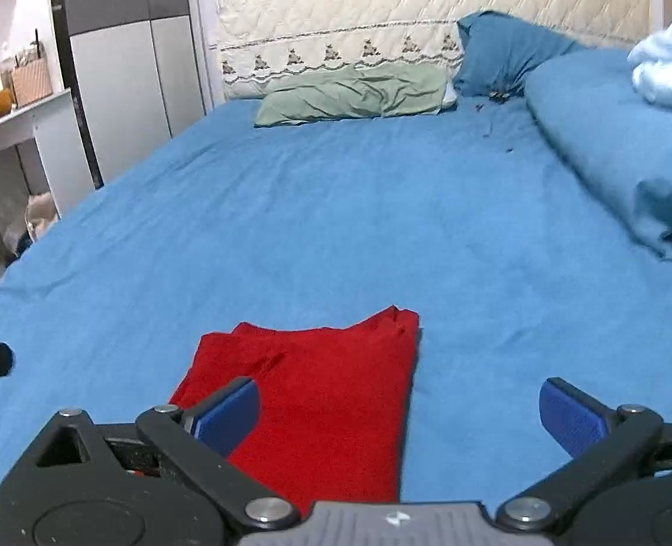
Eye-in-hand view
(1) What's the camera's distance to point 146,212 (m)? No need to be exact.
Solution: 0.94 metres
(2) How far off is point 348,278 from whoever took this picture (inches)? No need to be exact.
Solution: 24 inches
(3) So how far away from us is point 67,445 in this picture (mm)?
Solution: 80 millimetres
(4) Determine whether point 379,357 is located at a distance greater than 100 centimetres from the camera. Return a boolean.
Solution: false
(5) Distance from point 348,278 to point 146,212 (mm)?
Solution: 584 millimetres
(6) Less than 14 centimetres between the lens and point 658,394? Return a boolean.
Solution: false
